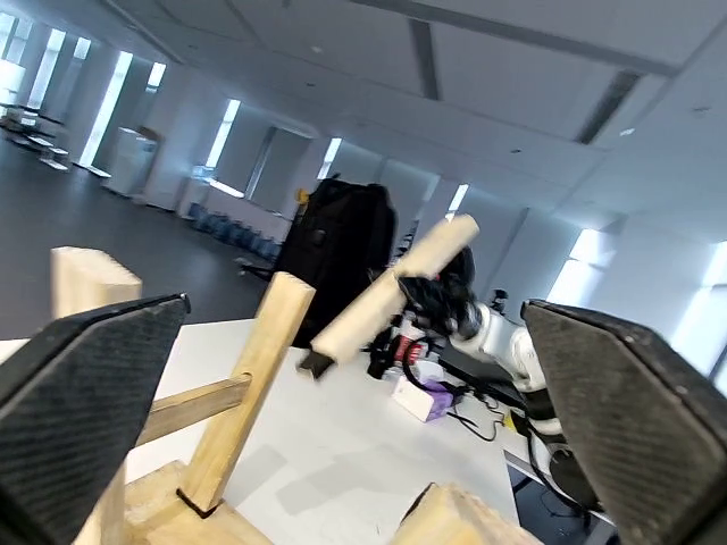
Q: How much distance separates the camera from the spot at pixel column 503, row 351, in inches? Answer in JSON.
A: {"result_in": 17.5}
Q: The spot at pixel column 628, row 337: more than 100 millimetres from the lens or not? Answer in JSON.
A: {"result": false}
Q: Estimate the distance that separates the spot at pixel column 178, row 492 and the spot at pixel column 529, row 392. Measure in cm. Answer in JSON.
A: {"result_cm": 40.3}
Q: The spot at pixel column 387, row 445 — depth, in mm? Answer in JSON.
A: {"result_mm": 626}
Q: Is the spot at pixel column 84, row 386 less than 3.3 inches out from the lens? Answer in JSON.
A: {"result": true}
